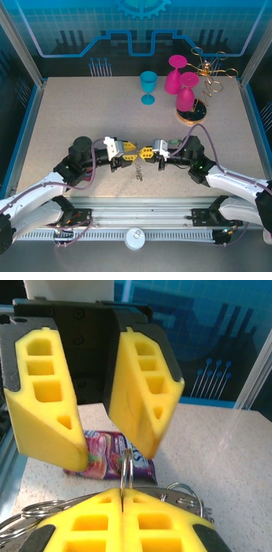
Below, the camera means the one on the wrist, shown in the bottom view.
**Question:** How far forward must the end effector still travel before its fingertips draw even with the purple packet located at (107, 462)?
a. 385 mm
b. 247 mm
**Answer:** b

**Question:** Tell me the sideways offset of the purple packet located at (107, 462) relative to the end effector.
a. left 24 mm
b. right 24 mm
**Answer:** a

